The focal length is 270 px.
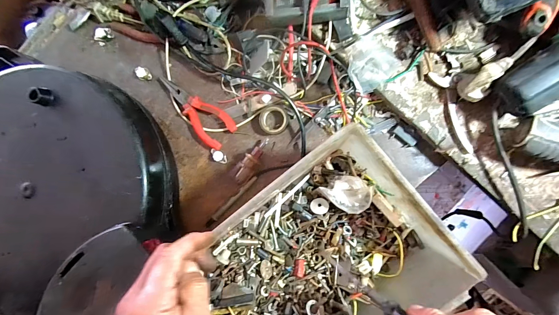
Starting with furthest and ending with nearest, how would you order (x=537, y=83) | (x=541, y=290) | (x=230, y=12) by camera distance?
(x=541, y=290)
(x=230, y=12)
(x=537, y=83)

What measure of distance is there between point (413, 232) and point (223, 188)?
0.918ft

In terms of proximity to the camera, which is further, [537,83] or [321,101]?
[321,101]

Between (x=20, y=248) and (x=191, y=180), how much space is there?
235 mm

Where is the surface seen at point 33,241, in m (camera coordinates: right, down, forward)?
(-0.328, 0.112, 0.362)

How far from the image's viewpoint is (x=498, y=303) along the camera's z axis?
3.351ft

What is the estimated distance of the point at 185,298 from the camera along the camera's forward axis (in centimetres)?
22.4

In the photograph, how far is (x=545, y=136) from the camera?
29.1cm

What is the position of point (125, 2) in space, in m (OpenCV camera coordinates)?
(-0.258, -0.259, 0.455)

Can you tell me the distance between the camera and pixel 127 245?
0.32 m

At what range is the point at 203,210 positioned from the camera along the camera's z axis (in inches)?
17.36

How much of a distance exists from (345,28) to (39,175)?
1.509 feet

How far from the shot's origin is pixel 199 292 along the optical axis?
22.8 centimetres

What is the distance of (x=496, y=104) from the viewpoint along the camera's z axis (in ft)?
1.07

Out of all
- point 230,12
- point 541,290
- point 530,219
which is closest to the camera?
point 530,219

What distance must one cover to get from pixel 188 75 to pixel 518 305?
125.6 cm

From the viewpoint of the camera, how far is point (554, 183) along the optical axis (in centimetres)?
34.0

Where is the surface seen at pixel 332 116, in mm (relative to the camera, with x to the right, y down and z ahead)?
(80, -62, 411)

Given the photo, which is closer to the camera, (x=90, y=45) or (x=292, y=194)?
(x=292, y=194)

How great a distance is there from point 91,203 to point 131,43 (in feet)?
0.90

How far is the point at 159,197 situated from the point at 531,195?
0.48 metres

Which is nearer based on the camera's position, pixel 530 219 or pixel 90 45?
pixel 530 219

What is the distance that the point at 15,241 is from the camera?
366 mm
